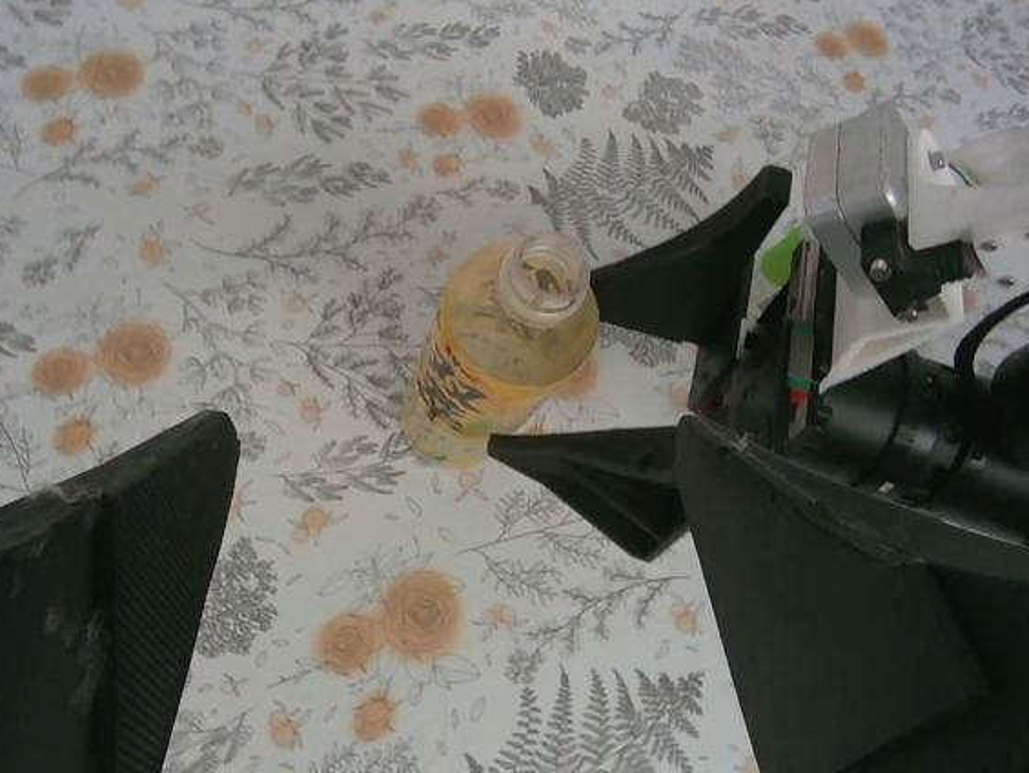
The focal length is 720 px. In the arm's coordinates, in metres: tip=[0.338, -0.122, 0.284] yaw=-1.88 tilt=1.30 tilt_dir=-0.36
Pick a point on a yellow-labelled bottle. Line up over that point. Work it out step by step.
Yellow-labelled bottle: at (516, 327)
Spot straight below the gripper: (374, 572)
Gap right in the picture ≈ 0.036 m
Gap up in the picture ≈ 0.064 m
Picture right, in the arm's axes = (cos(yaw), sin(yaw)) = (cos(-1.88), sin(-1.88)) = (-0.304, -0.953)
Picture up, in the arm's axes = (-sin(yaw), cos(yaw)) = (0.953, -0.304)
Move = gap right * picture right + gap up * picture up = 0.036 * (-0.304, -0.953) + 0.064 * (0.953, -0.304) = (0.050, -0.054) m
Target = tip + move = (0.338, -0.122) + (0.050, -0.054) = (0.388, -0.176) m
Length of the move = sqrt(0.050^2 + (-0.054)^2) = 0.074 m
Already lined up (within 0.02 m)? 0.074 >= 0.02, so no
